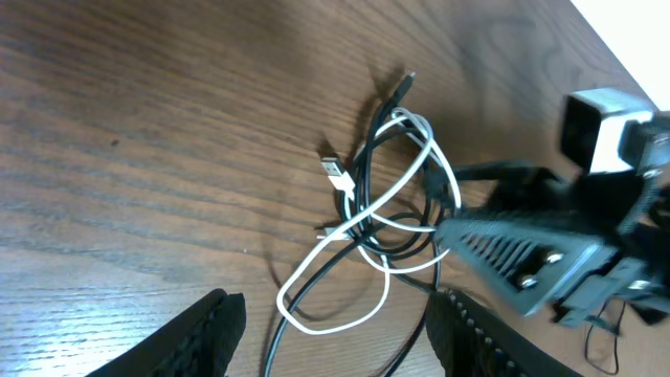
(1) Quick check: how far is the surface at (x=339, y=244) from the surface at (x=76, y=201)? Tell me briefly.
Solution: Just about 16.0 cm.
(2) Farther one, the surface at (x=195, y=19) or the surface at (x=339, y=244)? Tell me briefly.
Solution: Probably the surface at (x=339, y=244).
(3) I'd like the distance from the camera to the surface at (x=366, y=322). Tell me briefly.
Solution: The camera is 28.1 cm from the surface at (x=366, y=322).
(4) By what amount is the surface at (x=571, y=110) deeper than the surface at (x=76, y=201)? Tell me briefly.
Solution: It's 5.2 cm farther away.
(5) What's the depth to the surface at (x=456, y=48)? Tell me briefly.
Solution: Its depth is about 30.7 cm.
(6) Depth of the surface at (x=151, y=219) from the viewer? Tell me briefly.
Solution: 17.7 cm, roughly.
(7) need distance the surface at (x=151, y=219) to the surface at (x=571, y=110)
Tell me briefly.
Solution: Looks like 25.4 cm.
